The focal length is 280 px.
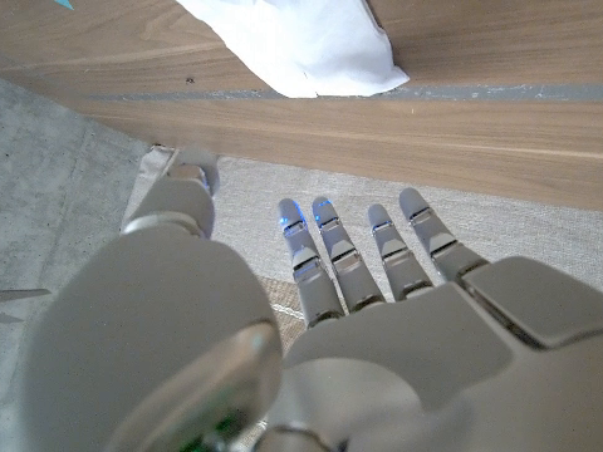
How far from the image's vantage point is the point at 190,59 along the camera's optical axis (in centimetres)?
33.5

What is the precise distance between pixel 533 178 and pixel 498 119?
0.145 m

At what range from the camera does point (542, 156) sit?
0.269m

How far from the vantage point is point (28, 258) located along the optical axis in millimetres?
817

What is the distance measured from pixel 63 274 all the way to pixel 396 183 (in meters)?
0.948

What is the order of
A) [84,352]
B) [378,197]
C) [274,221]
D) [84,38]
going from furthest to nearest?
[274,221] → [378,197] → [84,38] → [84,352]

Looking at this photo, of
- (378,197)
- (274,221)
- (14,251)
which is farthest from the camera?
(14,251)

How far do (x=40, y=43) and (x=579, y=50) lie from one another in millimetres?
612

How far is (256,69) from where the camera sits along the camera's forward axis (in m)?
0.287

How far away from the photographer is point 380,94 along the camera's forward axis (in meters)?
0.267

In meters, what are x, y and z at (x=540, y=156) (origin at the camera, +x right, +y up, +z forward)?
(0.255, 0.068, 0.270)

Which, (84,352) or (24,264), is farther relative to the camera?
(24,264)

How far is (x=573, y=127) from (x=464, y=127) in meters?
0.087

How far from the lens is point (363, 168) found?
0.504 meters

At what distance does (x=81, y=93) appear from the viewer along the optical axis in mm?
633

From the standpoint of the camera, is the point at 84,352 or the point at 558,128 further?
the point at 558,128

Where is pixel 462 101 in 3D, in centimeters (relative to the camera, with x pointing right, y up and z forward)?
(14.3, 10.2, 23.3)

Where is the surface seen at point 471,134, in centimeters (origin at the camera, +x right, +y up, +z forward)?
(18.1, 8.9, 27.9)

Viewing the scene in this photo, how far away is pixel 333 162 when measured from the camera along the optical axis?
52.5 cm

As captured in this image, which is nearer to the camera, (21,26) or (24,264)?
(21,26)

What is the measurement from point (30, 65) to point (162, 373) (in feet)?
2.441

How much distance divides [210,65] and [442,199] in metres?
0.389

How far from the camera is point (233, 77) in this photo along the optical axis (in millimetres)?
339
